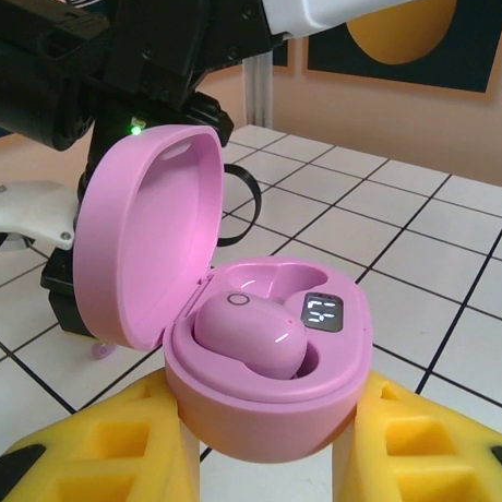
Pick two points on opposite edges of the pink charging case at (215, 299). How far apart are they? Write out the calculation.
True size ≈ 5.9 cm
Endpoints: (96, 171), (338, 433)
Size in the image = √((338 - 96)² + (433 - 171)²) = 357 px
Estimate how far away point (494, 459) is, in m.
0.061
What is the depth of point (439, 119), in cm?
69.8
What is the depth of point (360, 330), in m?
0.086
